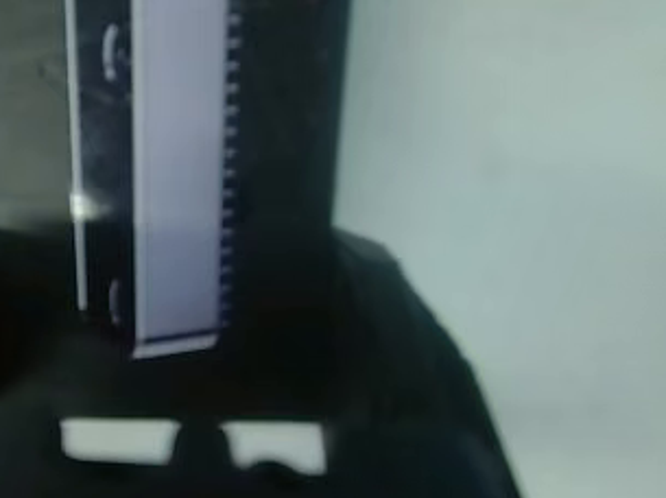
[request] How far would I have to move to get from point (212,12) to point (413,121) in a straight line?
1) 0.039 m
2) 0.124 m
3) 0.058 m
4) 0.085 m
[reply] 4) 0.085 m
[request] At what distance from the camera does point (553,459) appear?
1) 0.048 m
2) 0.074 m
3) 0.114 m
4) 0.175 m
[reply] 4) 0.175 m
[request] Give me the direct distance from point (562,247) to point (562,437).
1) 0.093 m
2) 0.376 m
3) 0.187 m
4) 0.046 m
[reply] 4) 0.046 m
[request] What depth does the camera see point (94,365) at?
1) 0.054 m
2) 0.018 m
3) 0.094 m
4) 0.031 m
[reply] 3) 0.094 m
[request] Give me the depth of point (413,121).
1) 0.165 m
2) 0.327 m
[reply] 1) 0.165 m
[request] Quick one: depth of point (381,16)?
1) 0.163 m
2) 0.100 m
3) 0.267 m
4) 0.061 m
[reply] 1) 0.163 m
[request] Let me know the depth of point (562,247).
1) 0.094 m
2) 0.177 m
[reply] 2) 0.177 m
